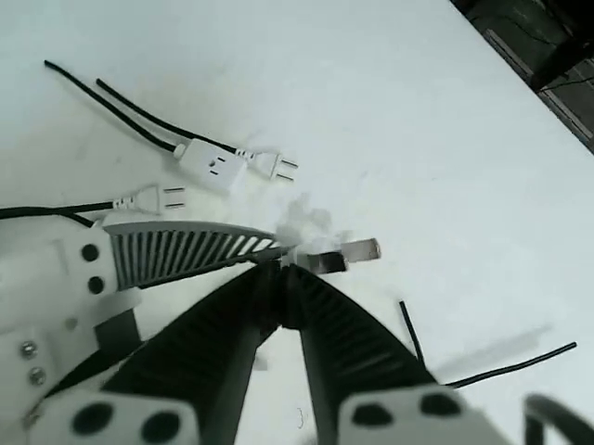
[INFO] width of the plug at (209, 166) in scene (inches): 1.3
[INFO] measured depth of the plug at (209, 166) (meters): 0.326
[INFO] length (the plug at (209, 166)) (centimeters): 5.6
